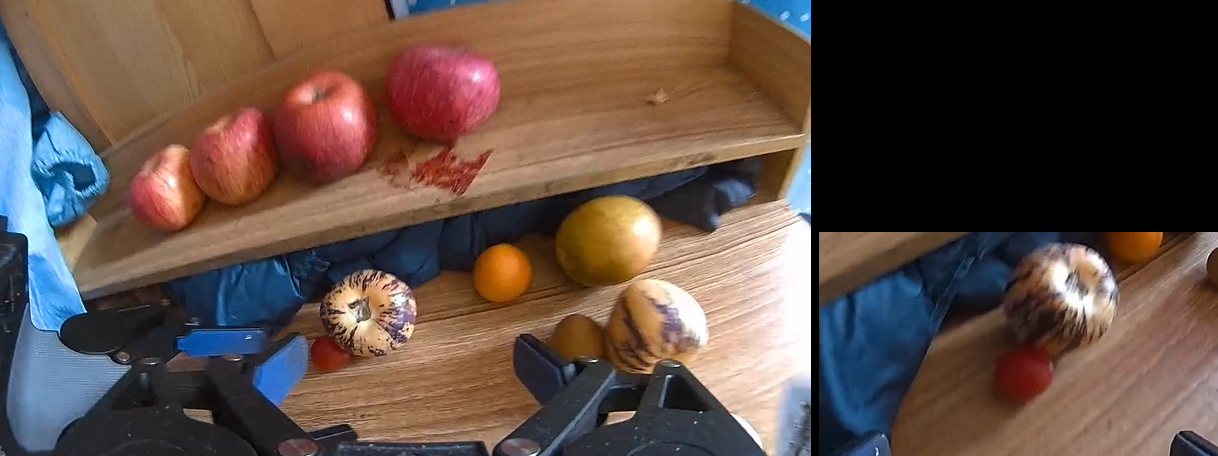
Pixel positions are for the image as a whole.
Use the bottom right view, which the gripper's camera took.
Tell me the width of the striped round fruit located at [1061, 296] in the real world. -> 0.052 metres
How wide must the gripper open to fit around the cherry tomato located at [1022, 372]? -> 0.026 metres
Can you see whether the cherry tomato located at [1022, 372] or the blue jacket located at [834, 355] is farther from the camera? -> the cherry tomato
how far is the cherry tomato located at [1022, 372] from the blue jacket located at [834, 355] in real life -> 0.079 metres
